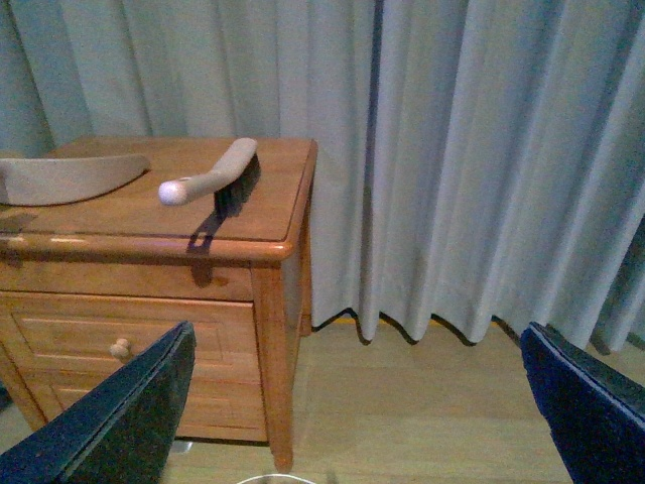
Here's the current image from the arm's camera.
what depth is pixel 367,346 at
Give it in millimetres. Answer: 1004
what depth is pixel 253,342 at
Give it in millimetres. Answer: 550
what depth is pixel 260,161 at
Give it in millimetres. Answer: 662
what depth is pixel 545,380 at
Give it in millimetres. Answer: 91
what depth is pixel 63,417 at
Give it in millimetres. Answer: 67
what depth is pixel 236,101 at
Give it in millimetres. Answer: 789
